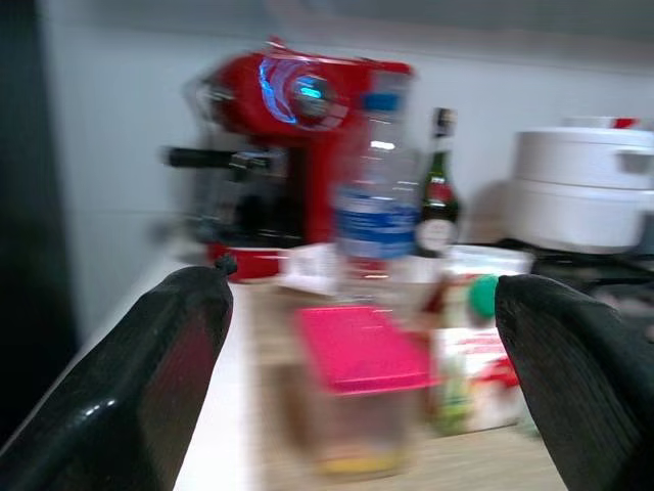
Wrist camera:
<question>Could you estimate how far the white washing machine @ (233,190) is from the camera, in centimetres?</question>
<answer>Can't see any white washing machine.</answer>
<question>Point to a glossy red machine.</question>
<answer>(275,152)</answer>
